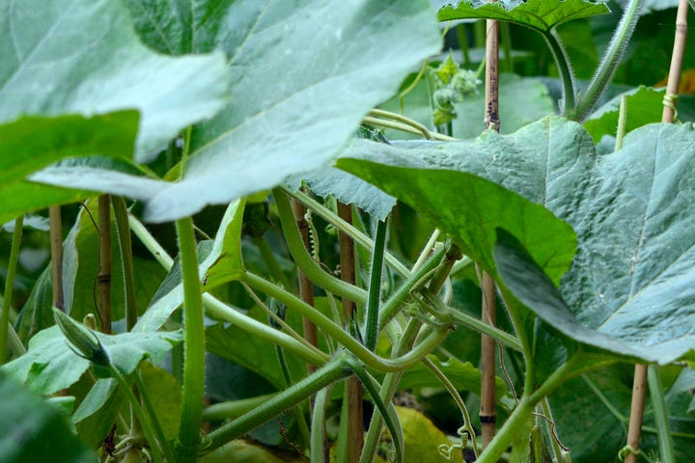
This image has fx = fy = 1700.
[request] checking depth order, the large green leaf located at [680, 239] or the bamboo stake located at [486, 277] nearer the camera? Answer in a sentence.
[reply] Between the large green leaf located at [680, 239] and the bamboo stake located at [486, 277], the one closer to the camera is the large green leaf.
